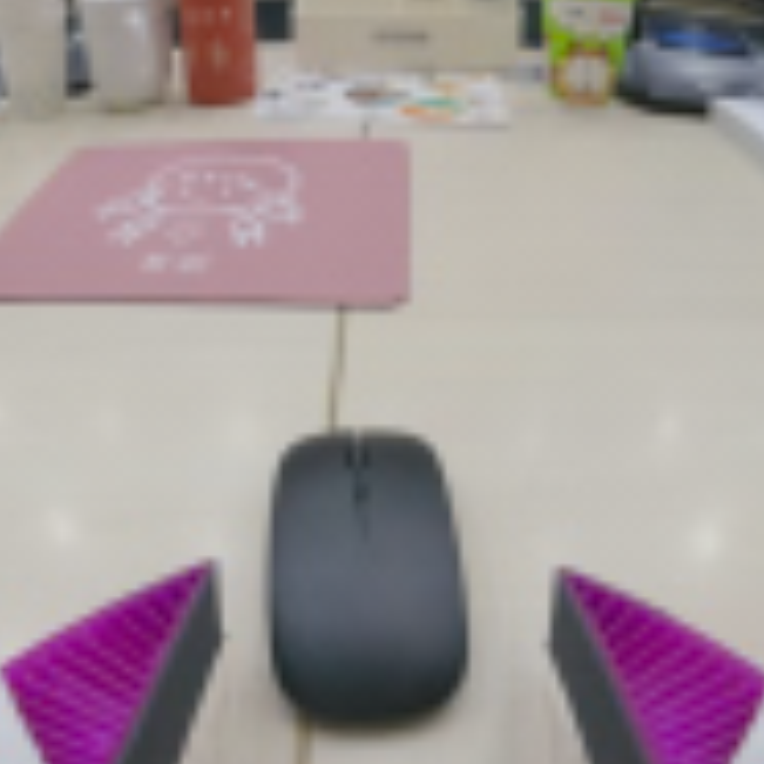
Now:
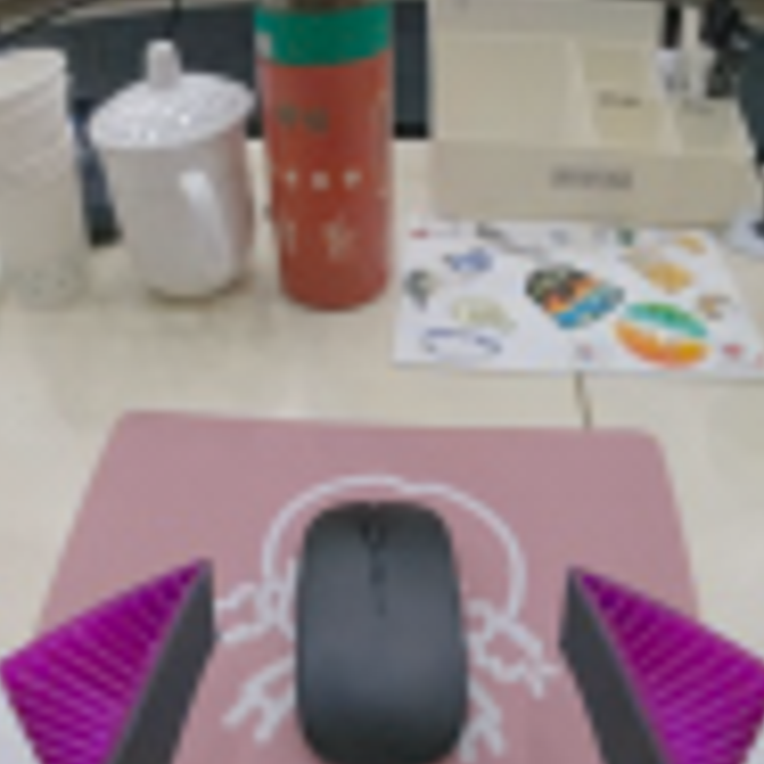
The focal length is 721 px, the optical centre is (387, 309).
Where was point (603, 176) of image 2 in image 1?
[410, 35]
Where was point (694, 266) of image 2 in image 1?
[471, 84]
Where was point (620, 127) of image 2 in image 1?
[424, 4]
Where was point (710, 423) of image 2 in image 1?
[450, 140]
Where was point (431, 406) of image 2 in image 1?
[266, 135]
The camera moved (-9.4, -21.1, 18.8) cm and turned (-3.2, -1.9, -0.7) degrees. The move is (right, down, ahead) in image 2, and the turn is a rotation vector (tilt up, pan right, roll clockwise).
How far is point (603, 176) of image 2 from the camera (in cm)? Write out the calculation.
In image 1: (410, 35)
Lens distortion: too large to triangulate
Depth by eye ≈ 44.9 cm
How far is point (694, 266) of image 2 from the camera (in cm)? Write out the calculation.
In image 1: (471, 84)
Lens distortion: too large to triangulate
Depth by eye ≈ 43.0 cm
